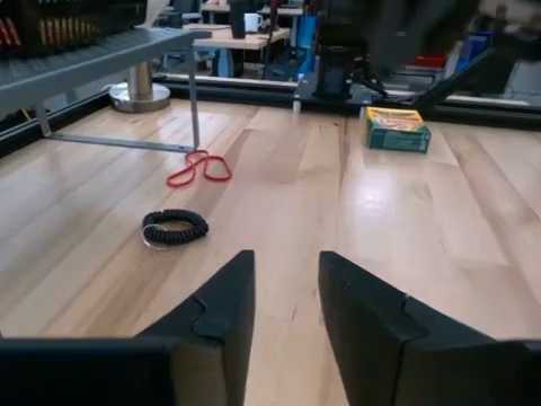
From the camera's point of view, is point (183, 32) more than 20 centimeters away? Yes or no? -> yes
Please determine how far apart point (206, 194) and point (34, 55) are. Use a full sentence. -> Measured in 3D, the distance from point (206, 194) to point (34, 55) is 18.0 centimeters.
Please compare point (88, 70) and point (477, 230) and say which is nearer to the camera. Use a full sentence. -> Comparing how far point (88, 70) and point (477, 230) are from the camera, the nearer is point (88, 70).
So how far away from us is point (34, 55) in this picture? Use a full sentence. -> From where the picture was taken, point (34, 55) is about 22.9 centimeters away.
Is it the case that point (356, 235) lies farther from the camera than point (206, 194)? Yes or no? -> no
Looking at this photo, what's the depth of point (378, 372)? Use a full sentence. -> The distance from the camera to point (378, 372) comes out to 6.7 centimeters.
